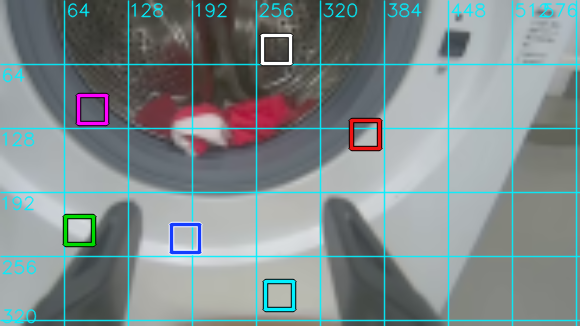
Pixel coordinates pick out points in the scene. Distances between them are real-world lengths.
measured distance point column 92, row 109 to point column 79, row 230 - 123 millimeters
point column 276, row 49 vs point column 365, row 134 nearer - point column 365, row 134
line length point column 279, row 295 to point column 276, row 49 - 415 millimeters
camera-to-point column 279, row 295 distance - 519 millimeters
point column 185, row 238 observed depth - 476 millimeters
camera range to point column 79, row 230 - 432 millimeters
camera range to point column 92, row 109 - 406 millimeters
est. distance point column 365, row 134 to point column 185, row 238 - 213 millimeters
